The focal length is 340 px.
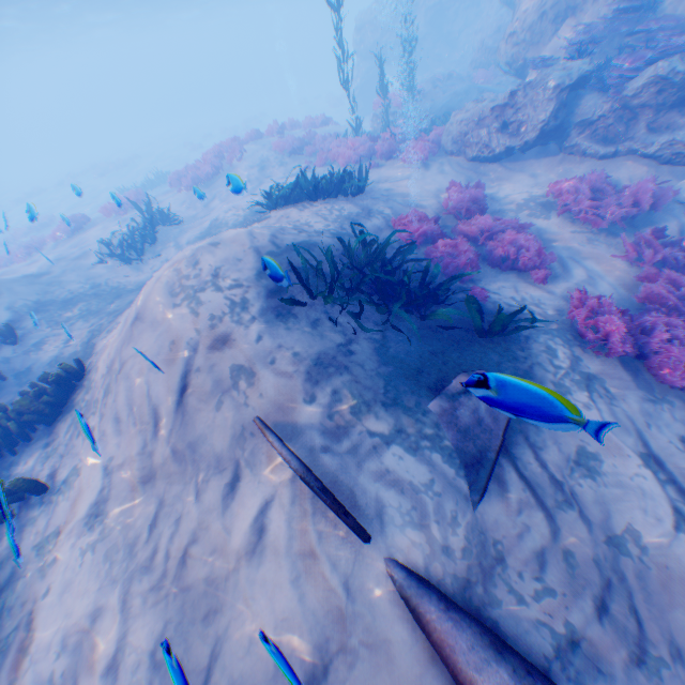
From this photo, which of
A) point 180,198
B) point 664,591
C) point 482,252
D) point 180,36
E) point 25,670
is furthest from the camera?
point 180,36

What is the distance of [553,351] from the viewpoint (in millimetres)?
5520

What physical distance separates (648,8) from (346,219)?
10.9 m

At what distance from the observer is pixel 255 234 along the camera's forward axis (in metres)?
6.64

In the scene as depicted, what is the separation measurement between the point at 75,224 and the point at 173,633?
1918cm

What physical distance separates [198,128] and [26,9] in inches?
957

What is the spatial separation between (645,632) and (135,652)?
5.26 metres

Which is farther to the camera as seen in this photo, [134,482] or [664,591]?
[134,482]

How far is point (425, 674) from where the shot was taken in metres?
3.20

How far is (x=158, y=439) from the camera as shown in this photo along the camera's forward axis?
4898mm

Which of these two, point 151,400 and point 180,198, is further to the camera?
point 180,198

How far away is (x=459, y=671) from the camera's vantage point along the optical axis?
10.1 feet

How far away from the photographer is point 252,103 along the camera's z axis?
6788 cm

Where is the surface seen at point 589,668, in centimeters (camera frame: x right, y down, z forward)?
(238, 314, 330)

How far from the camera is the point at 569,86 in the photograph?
931 cm

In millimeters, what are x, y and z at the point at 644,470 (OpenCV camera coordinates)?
(3859, 1632, 4371)

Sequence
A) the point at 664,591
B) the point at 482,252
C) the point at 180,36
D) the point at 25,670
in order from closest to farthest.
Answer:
the point at 664,591, the point at 25,670, the point at 482,252, the point at 180,36

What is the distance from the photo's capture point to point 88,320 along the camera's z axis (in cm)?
940

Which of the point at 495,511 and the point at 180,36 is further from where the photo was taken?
the point at 180,36

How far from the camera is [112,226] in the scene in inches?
605

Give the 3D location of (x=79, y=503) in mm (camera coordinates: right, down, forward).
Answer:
(-3869, 2372, 5043)

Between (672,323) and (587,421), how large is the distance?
524cm

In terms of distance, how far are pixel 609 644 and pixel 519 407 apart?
320 centimetres
